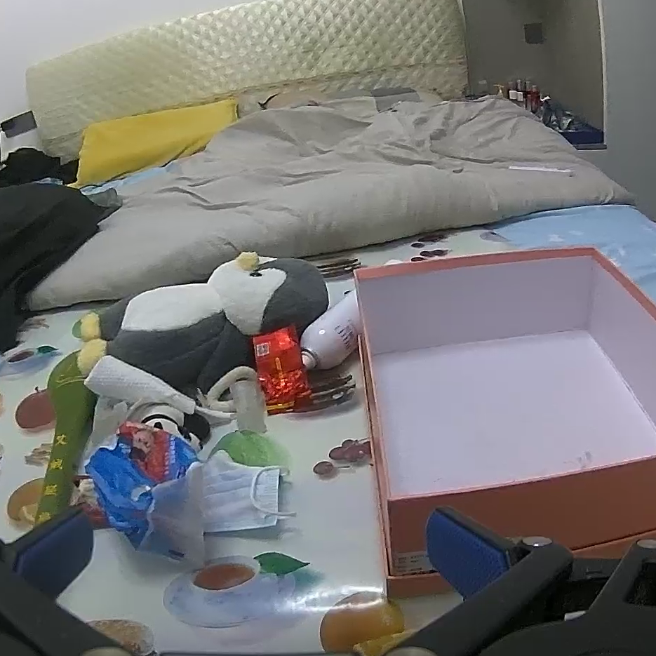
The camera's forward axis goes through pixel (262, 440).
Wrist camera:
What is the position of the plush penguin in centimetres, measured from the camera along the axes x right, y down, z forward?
(-9.1, -6.2, 60.5)
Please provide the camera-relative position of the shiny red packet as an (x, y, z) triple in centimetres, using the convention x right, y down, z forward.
(2.7, -0.2, 59.3)
